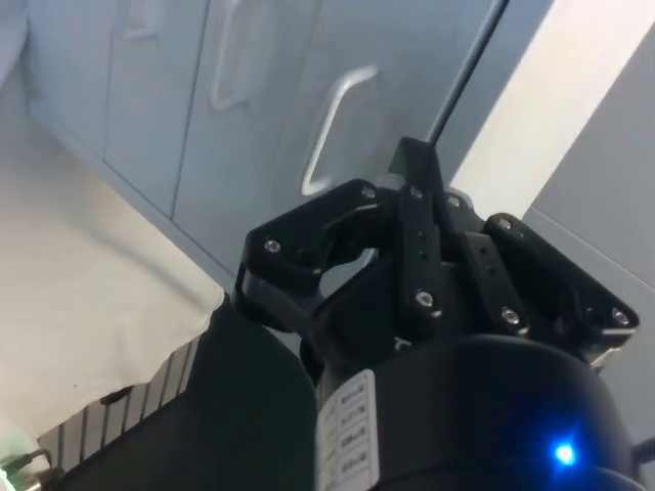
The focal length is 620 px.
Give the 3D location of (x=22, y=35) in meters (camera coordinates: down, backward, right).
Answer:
(-0.160, -0.454, -0.222)

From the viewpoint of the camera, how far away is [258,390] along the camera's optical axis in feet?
3.88

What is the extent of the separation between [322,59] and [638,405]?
1258 millimetres

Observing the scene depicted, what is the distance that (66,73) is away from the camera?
1.488 feet

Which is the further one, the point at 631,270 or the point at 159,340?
the point at 631,270

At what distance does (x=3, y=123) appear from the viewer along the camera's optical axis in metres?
0.49

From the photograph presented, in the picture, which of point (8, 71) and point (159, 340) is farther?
point (159, 340)

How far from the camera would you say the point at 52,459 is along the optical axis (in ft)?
3.05

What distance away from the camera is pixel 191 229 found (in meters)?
0.43

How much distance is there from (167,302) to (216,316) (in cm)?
19.6

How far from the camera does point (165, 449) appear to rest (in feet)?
3.66

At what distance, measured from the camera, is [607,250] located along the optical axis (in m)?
1.20

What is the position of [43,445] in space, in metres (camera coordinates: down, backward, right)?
(0.265, -0.881, -0.401)

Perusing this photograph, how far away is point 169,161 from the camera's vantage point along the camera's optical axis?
418 mm

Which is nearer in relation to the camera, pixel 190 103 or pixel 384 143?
pixel 384 143

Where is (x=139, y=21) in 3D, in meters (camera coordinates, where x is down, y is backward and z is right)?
(-0.140, -0.374, -0.113)

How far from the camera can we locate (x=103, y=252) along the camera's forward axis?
2.291ft

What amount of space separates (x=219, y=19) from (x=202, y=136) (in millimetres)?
75

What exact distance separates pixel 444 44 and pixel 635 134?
97.2 centimetres

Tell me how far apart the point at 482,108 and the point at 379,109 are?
53 mm

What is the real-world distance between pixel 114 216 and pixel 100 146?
0.21 meters

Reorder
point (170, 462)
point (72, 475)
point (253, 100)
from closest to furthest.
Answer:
1. point (253, 100)
2. point (72, 475)
3. point (170, 462)

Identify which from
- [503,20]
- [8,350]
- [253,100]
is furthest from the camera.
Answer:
[8,350]
